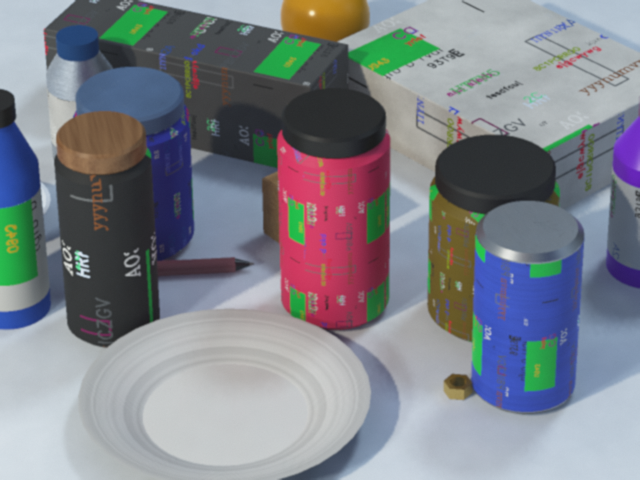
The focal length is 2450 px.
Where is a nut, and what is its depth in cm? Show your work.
Location: (457, 386)
Edges: (443, 387), (472, 387)
Size in the image = 472 - 443 = 29 px
Physical size: about 1.8 cm
Depth = focal length * physical size / size in the image = 2450 * 1.8 / 29 = 152.1 cm
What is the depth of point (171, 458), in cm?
149.2
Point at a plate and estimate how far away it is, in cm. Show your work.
Location: (224, 396)
Edges: (78, 394), (370, 394)
Size in the image = 370 - 78 = 292 px
Physical size: about 18.2 cm
Depth = focal length * physical size / size in the image = 2450 * 18.2 / 292 = 152.7 cm
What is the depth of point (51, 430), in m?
1.526
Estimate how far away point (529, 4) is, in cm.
185.9
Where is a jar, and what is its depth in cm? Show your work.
Location: (334, 208)
Edges: (334, 88), (334, 329)
Size in the image = 329 - 88 = 241 px
Physical size: about 15.8 cm
Depth = focal length * physical size / size in the image = 2450 * 15.8 / 241 = 160.6 cm
